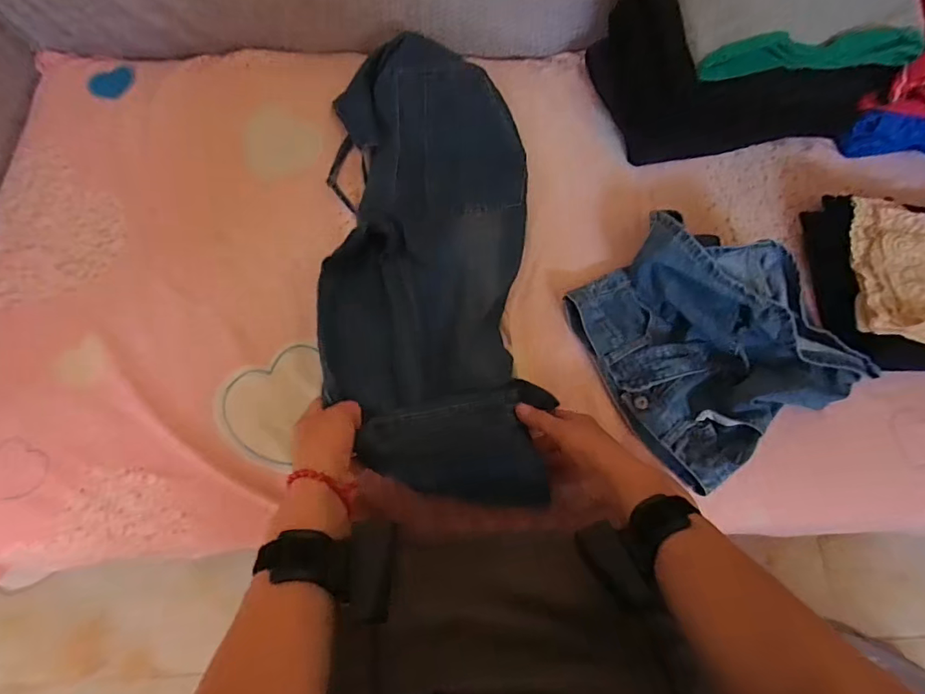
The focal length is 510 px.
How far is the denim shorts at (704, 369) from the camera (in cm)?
64.0
